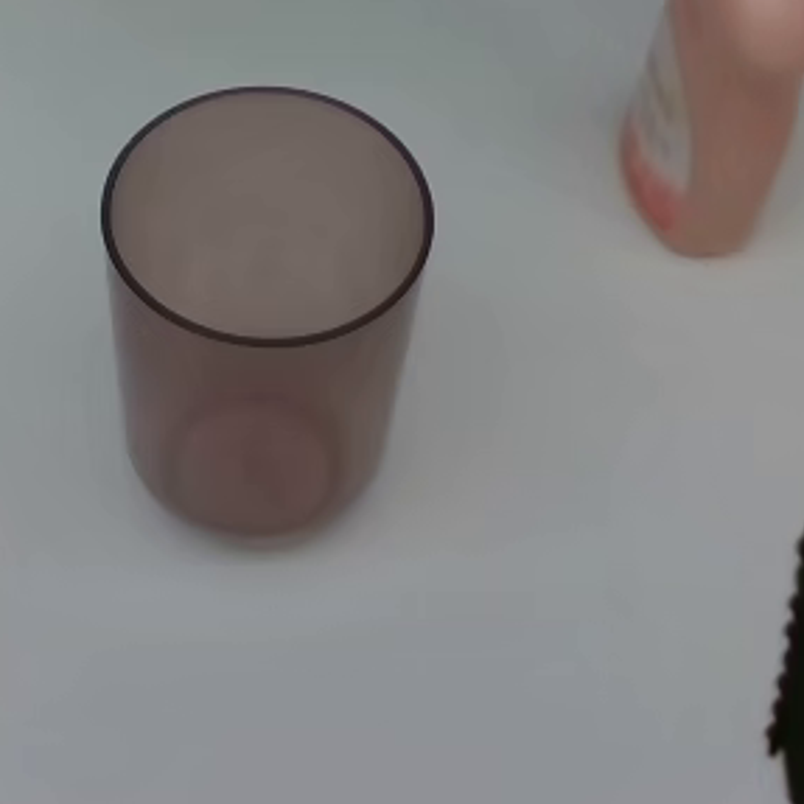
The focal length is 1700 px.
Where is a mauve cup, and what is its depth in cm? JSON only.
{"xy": [267, 217], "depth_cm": 39.9}
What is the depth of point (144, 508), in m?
0.418
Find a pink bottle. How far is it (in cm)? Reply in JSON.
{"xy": [749, 15], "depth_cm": 41.3}
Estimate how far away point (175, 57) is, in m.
0.518
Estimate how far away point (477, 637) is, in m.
0.398
